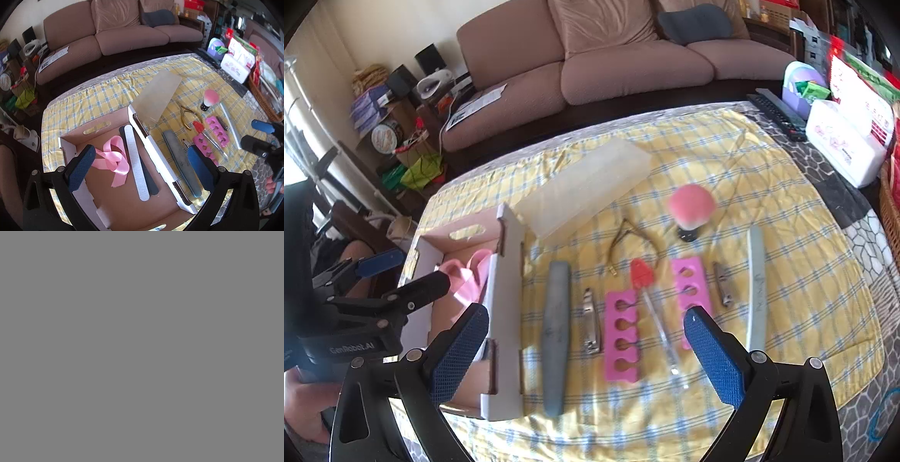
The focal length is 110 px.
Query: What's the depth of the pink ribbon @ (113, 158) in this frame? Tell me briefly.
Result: The range from the camera to the pink ribbon @ (113, 158) is 21.1cm.
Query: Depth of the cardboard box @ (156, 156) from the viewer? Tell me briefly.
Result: The range from the camera to the cardboard box @ (156, 156) is 17.9cm.
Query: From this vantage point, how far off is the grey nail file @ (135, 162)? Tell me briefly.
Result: The camera is separated from the grey nail file @ (135, 162) by 21.2cm.
